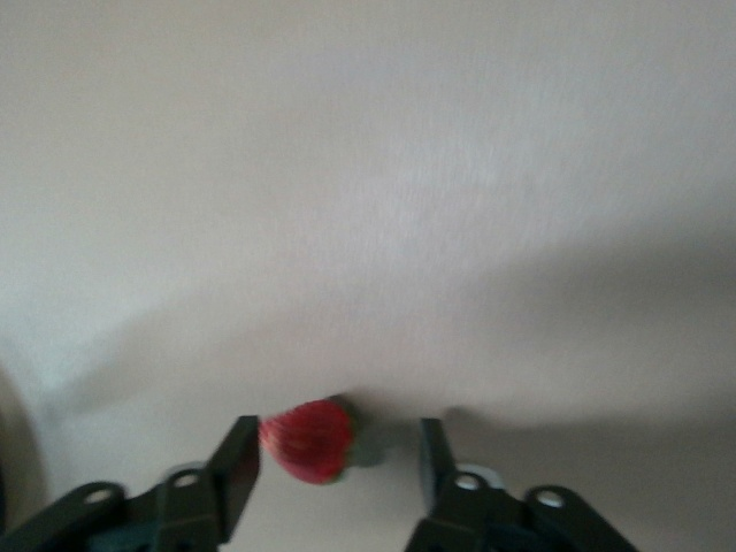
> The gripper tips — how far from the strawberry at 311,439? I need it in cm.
1.2
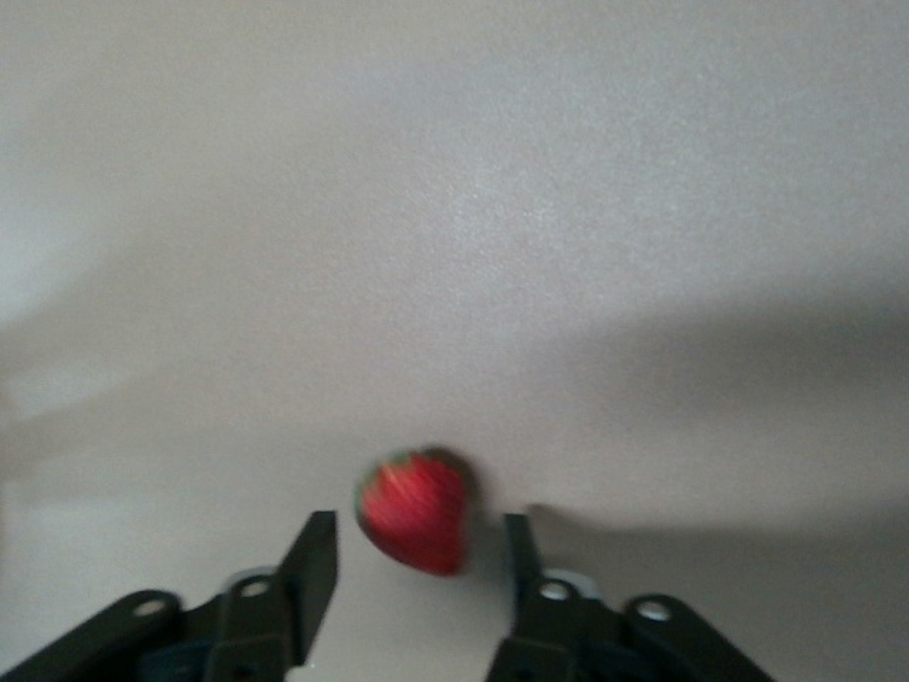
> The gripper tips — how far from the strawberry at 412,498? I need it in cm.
2.4
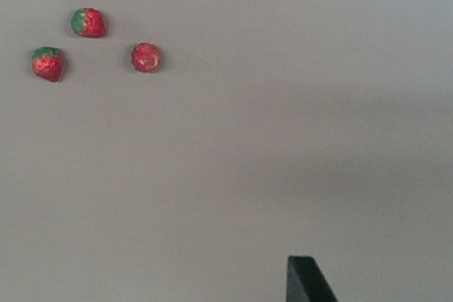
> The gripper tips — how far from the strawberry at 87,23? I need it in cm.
38.9
